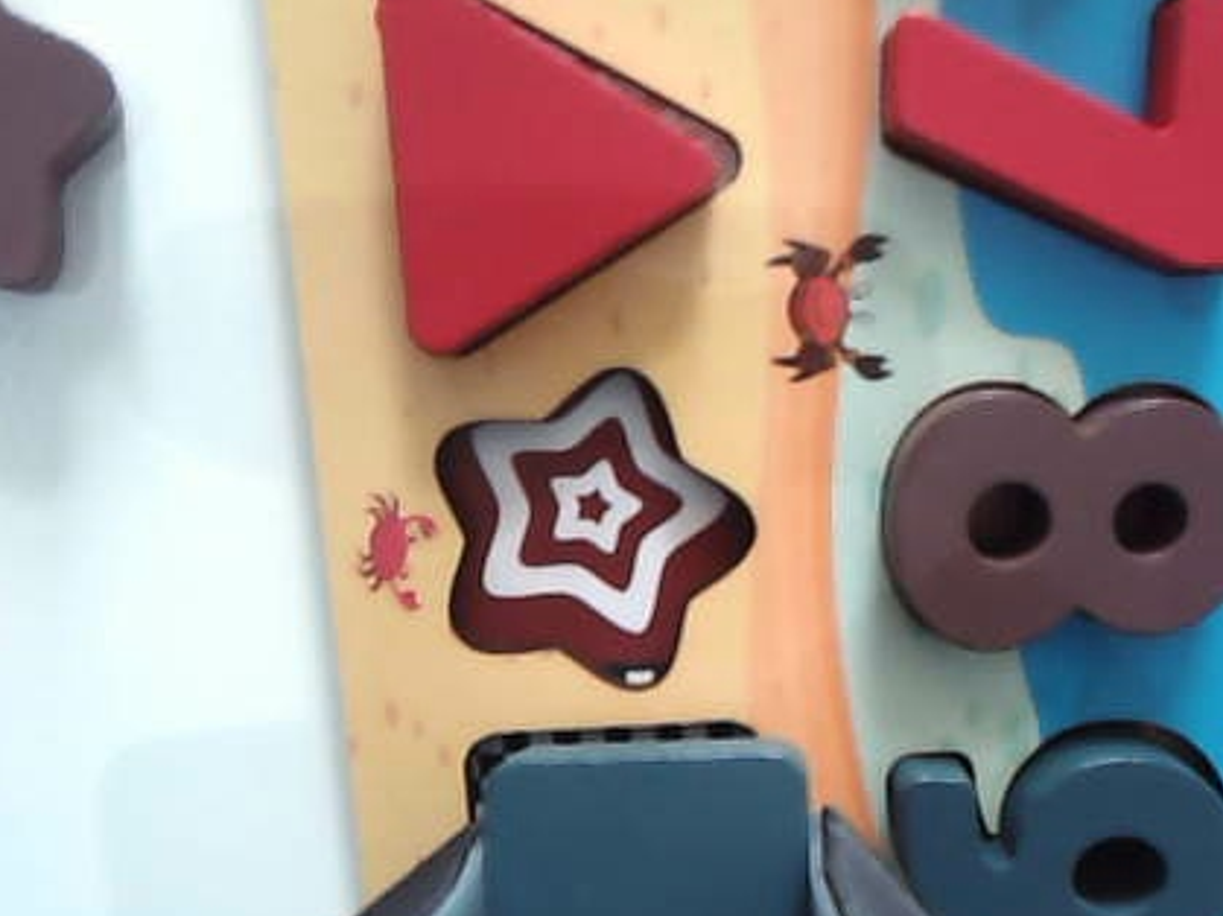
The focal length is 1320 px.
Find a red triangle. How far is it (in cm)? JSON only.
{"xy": [541, 161], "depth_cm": 13.3}
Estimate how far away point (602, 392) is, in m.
0.15
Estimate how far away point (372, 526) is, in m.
0.15
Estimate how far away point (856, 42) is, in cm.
14.0
